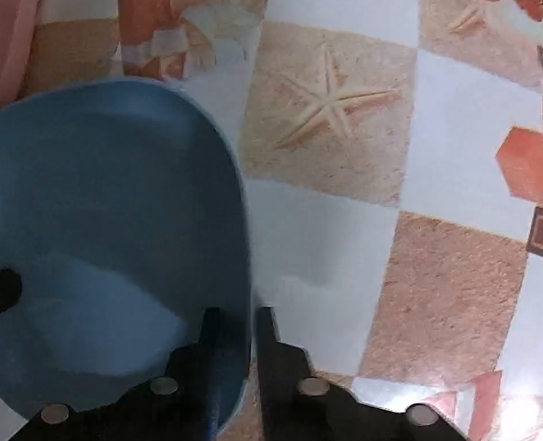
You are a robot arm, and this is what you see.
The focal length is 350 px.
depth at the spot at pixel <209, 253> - 12.6 centimeters
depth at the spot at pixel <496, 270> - 11.8 centimeters
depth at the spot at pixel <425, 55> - 11.9 centimeters
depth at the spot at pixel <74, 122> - 12.2 centimeters
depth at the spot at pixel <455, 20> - 11.7 centimeters
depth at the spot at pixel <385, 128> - 12.1 centimeters
